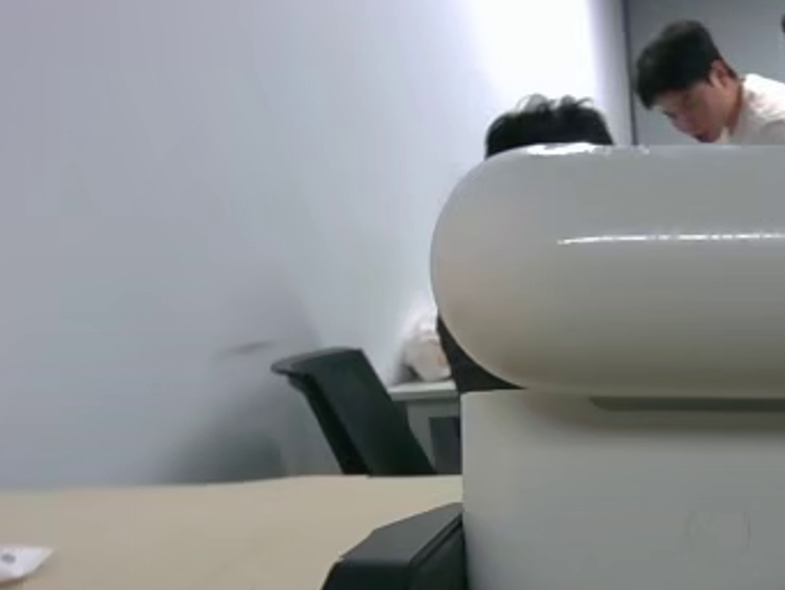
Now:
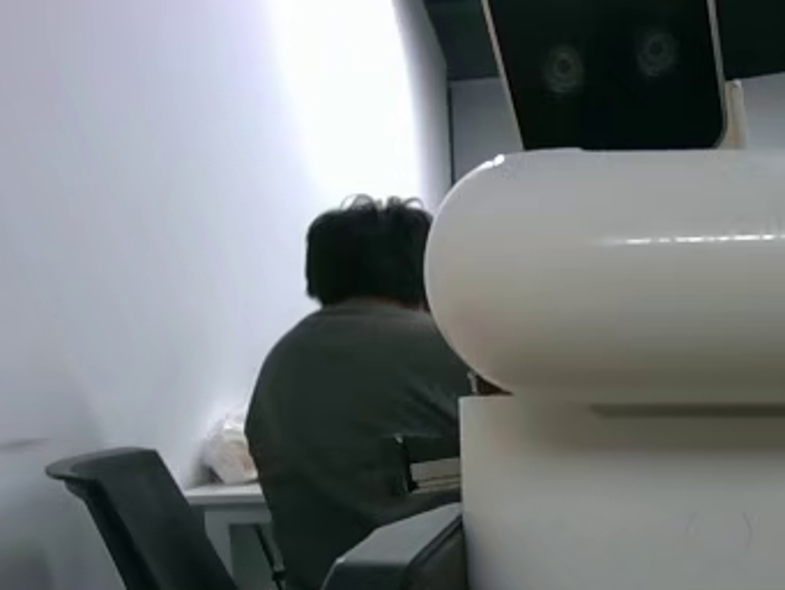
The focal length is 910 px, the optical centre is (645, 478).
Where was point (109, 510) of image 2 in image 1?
[324, 401]
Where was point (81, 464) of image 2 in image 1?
[300, 362]
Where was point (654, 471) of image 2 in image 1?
moved
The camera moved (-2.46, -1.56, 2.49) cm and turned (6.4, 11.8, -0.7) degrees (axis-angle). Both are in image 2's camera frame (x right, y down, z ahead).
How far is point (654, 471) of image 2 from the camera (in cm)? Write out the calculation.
Same point in image 1: it moved, so can't triangulate
Estimated depth ≈ 8.7 cm
